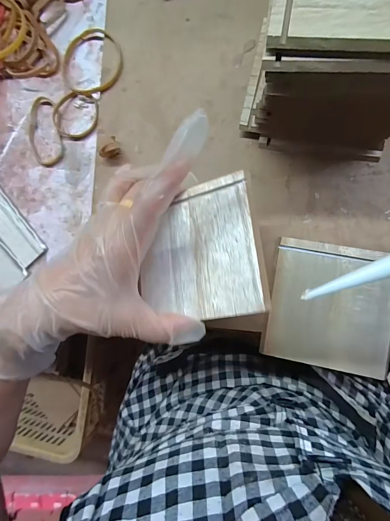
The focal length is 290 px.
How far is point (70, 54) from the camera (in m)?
0.306
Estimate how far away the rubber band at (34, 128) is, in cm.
31.7
